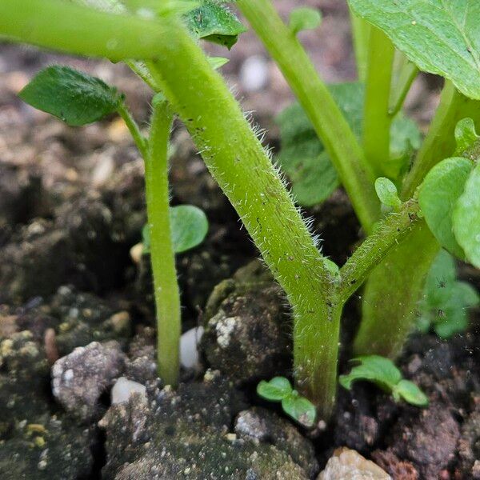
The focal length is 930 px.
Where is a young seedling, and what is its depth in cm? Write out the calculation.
Pixel: (384, 379)
Opposite edges: (351, 361), (427, 398)
Size in pixels = sqrt((427 - 351)^2 + (398 - 361)^2) = 85 px
Real size: about 2.2 cm
Distance = focal length * real size / size in pixels = 930 * 2.2 / 85 = 24.1 cm
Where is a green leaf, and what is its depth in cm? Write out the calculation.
Pixel: (314, 154)
Opposite edges: (279, 162), (414, 122)
Size in pixels = sqrt((414 - 279)^2 + (162 - 122)^2) = 141 px
Real size: about 4.4 cm
Distance = focal length * real size / size in pixels = 930 * 4.4 / 141 = 29.0 cm
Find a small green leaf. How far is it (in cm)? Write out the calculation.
Pixel: (71, 95)
Opposite edges: (25, 87), (118, 104)
Size in pixels = sqrt((118 - 25)^2 + (104 - 87)^2) = 95 px
Real size: about 2.2 cm
Distance = focal length * real size / size in pixels = 930 * 2.2 / 95 = 21.5 cm
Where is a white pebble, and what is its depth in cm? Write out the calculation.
Pixel: (190, 348)
Opposite edges: (188, 367), (193, 328)
Size in pixels = sqrt((193 - 188)^2 + (367 - 328)^2) = 39 px
Real size: about 1.1 cm
Distance = focal length * real size / size in pixels = 930 * 1.1 / 39 = 26.2 cm
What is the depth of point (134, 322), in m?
0.28
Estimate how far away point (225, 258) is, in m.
0.29
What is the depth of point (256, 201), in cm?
20.7
